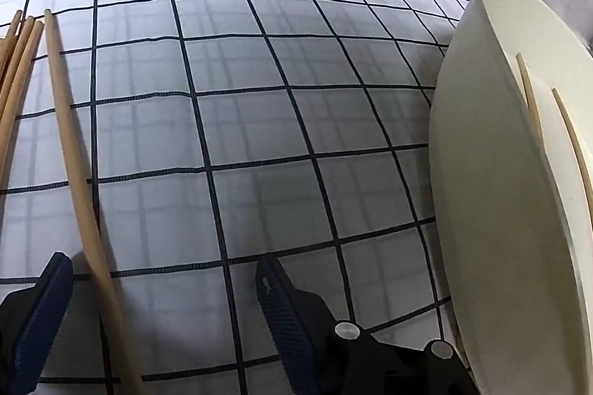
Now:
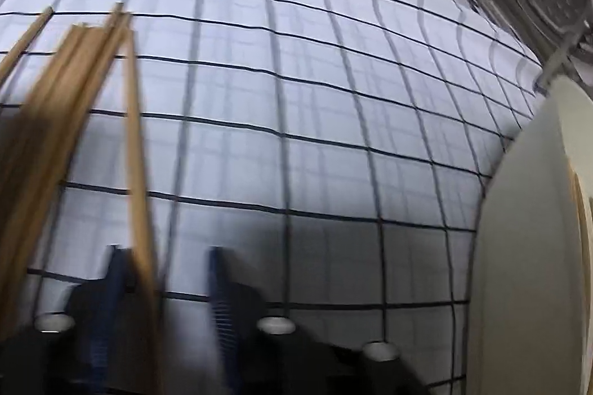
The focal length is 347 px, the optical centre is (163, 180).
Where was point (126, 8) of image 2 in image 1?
[28, 14]
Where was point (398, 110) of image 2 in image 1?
[317, 42]
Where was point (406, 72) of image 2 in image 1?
[321, 4]
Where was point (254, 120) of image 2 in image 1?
[161, 87]
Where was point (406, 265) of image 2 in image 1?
[353, 194]
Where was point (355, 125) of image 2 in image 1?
[270, 67]
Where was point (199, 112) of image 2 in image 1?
[105, 93]
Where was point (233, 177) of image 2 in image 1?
[147, 147]
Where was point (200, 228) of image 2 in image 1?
[123, 204]
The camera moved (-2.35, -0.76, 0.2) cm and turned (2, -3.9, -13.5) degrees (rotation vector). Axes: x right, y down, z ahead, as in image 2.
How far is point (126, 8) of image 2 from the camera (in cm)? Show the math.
In image 1: (28, 14)
Lens distortion: too large to triangulate
Depth: about 19.8 cm
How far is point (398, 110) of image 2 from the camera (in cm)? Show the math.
In image 1: (317, 42)
Lens distortion: too large to triangulate
Depth: about 16.7 cm
